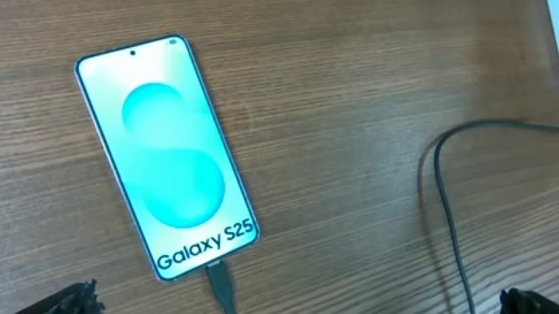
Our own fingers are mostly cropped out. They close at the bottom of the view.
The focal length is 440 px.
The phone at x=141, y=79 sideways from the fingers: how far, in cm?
left: 10.5

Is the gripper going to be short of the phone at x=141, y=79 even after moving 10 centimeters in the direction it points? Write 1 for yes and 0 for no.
1

